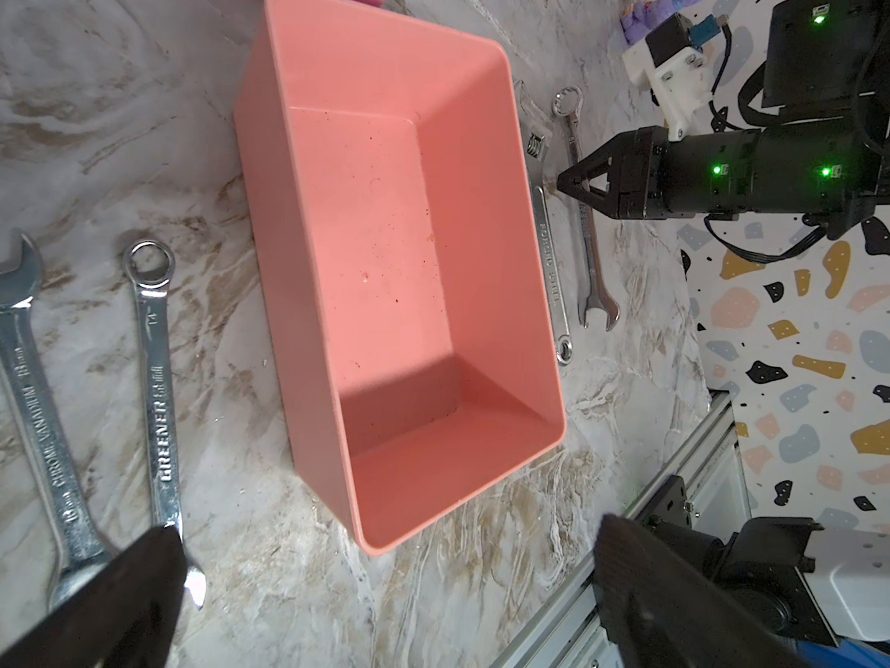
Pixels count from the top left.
- tool tip to the storage box at (379, 138): 25.8 centimeters
